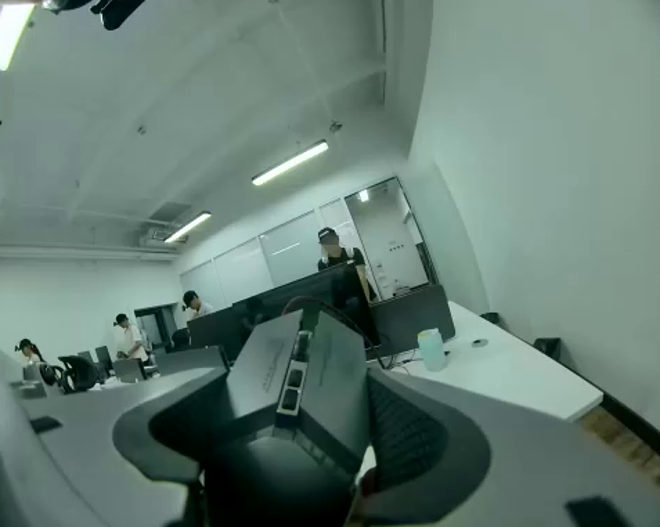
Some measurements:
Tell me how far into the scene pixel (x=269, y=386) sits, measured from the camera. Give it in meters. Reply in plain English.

0.09 meters from the camera.

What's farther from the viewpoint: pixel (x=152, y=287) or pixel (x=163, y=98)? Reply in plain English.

Pixel (x=152, y=287) is further.

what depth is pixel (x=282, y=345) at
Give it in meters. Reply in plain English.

Maybe 0.10 meters.

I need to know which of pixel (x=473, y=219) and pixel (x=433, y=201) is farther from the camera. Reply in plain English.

Looks like pixel (x=433, y=201).

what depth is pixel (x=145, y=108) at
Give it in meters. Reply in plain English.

Roughly 1.45 meters from the viewpoint.

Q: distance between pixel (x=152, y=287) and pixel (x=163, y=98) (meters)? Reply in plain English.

Roughly 3.81 meters in a straight line.

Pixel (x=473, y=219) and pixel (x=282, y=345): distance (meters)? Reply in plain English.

Estimated: 2.35 meters.

